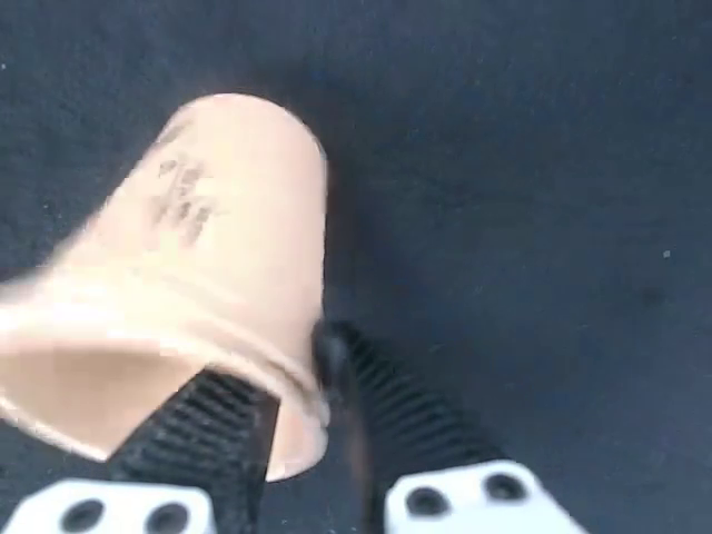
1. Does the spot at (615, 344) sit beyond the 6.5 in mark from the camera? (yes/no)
Yes.
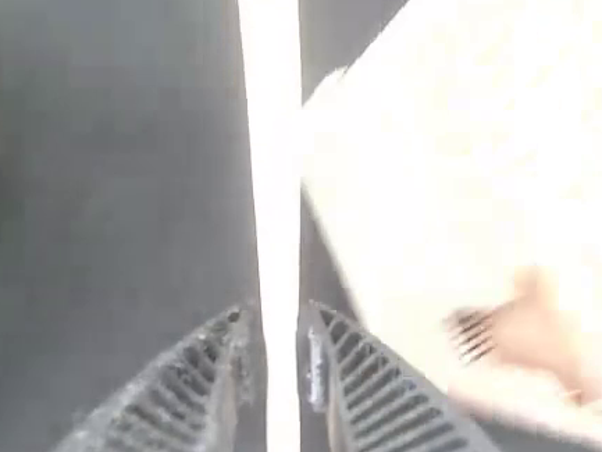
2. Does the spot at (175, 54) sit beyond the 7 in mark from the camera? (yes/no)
Yes.
